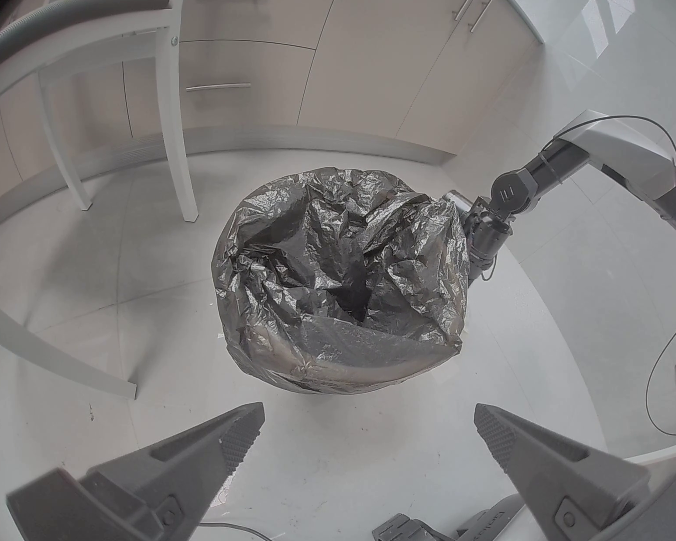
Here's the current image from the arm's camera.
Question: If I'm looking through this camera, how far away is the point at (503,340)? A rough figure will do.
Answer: About 525mm

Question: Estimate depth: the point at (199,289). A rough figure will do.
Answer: About 389mm

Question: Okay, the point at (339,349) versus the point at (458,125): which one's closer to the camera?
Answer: The point at (339,349)

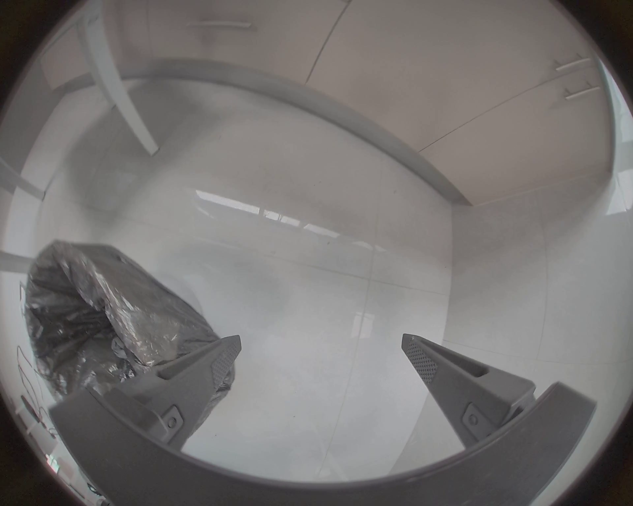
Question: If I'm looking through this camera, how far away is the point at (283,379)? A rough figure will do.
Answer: About 341mm

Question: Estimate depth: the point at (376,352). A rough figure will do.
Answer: About 445mm

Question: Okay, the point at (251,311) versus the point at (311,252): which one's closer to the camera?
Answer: The point at (251,311)

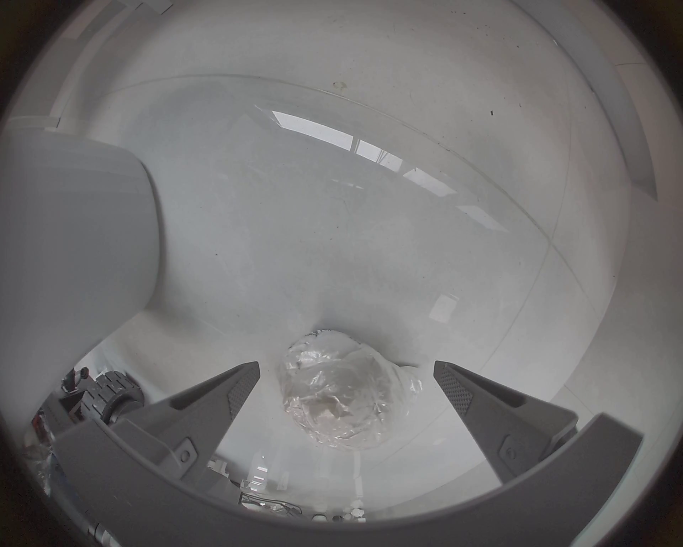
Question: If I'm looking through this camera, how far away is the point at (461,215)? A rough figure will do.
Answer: About 129mm

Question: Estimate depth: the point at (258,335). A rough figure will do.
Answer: About 155mm

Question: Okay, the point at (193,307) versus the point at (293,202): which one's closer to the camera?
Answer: The point at (293,202)

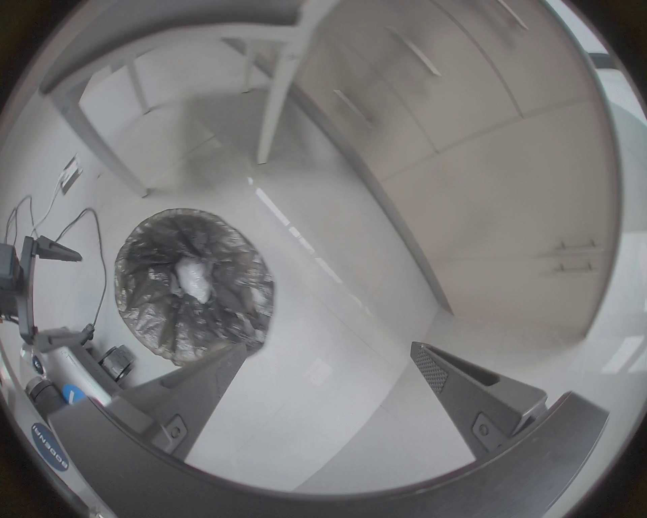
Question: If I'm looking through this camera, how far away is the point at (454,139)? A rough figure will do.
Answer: About 296mm

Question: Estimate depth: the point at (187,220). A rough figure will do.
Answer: About 211mm

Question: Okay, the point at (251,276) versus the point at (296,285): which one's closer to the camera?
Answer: The point at (251,276)

